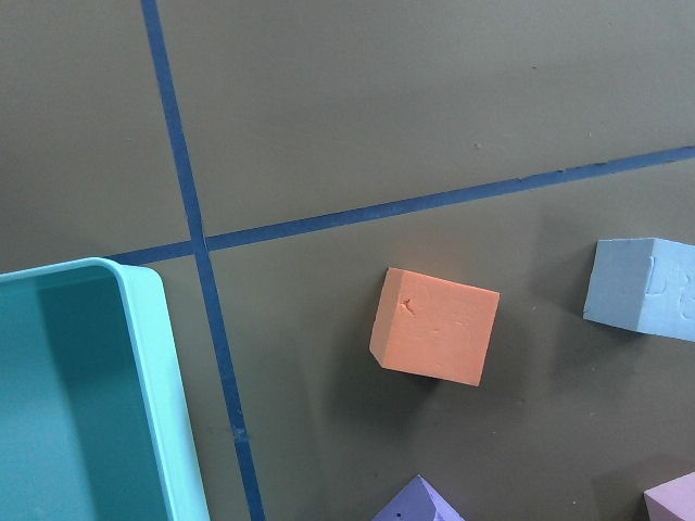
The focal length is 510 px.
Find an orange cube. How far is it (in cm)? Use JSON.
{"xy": [432, 325], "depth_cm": 30.7}
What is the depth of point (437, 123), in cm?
36.2
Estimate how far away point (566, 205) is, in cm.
37.6
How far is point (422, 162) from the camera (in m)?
0.362
